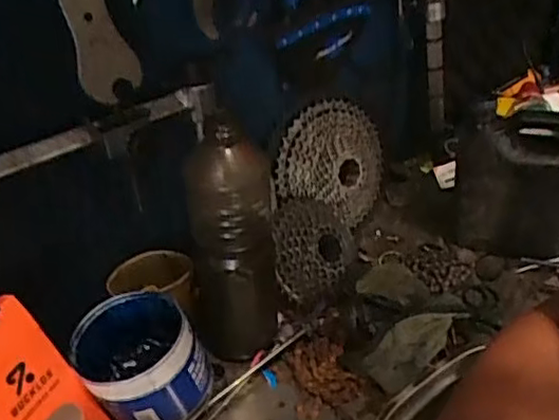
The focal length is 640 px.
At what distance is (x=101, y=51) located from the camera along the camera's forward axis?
0.523 m

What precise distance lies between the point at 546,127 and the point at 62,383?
534 millimetres

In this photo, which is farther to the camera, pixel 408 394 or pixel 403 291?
pixel 403 291

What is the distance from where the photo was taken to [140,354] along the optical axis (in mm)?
626

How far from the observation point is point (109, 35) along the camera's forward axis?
515 mm

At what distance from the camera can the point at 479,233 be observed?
2.455 ft

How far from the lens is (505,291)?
71.6cm

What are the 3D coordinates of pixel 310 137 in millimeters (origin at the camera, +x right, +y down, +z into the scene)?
(37, -84, 745)

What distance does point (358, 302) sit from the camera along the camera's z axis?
2.096 feet

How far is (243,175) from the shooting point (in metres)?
0.539

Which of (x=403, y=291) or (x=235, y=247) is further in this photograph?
(x=403, y=291)

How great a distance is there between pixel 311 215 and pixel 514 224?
0.774 feet

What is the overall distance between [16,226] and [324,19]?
35.0cm

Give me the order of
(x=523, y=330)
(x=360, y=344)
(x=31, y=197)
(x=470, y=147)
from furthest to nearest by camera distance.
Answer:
(x=470, y=147) > (x=360, y=344) > (x=31, y=197) > (x=523, y=330)

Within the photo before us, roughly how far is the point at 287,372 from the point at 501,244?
29.6cm

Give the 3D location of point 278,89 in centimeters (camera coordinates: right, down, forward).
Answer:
(0.1, -13.2, 71.9)

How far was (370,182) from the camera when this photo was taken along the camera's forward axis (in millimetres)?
797

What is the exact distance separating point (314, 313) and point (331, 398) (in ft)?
0.381

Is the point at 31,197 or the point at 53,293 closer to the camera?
the point at 31,197

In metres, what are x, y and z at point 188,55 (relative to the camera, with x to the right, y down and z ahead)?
(-0.085, -0.148, 0.635)

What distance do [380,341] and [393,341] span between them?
0.54 inches

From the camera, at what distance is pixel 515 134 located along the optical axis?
0.666 meters

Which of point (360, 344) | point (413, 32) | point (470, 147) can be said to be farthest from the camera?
point (413, 32)
